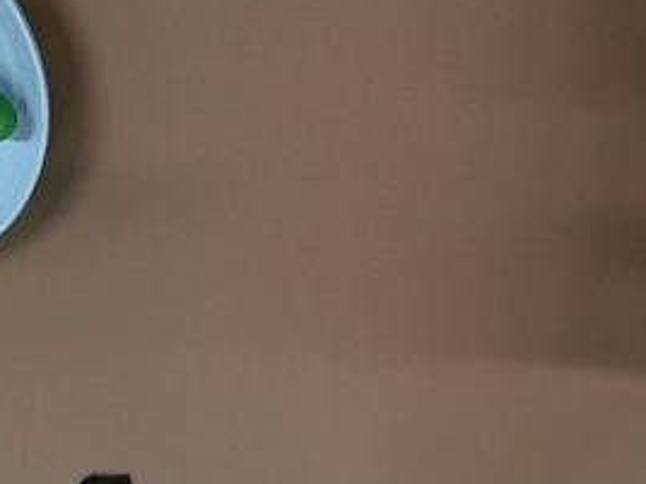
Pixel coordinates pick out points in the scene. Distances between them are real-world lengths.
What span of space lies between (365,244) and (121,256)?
145 mm

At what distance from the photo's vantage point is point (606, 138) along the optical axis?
50.2 cm

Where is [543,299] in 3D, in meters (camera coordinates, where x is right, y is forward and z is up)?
(0.133, 0.552, -0.035)

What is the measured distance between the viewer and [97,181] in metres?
0.562

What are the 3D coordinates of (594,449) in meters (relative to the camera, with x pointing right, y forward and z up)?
(0.175, 0.592, -0.134)

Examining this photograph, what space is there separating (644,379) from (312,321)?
209mm

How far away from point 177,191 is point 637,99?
26.8 centimetres

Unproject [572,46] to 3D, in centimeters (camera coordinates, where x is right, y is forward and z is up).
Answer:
(13.4, 48.3, 10.5)

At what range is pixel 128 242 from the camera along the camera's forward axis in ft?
1.893

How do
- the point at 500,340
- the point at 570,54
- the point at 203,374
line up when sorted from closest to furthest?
the point at 570,54
the point at 500,340
the point at 203,374

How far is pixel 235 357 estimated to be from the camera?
0.602 metres

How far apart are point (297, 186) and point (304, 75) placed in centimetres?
6.6

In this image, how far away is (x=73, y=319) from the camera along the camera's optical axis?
0.606m

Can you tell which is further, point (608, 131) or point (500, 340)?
point (500, 340)

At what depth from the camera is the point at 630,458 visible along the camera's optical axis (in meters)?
0.592

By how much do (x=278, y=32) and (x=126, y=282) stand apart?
184 millimetres

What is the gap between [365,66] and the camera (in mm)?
507

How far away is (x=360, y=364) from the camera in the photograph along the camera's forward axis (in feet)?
1.937

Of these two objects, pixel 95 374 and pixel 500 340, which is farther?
pixel 95 374

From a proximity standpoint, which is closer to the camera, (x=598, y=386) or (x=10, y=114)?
(x=10, y=114)

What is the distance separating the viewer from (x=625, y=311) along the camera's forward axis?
547mm

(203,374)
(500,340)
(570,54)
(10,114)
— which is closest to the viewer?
(570,54)

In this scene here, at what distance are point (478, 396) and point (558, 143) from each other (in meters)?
0.175
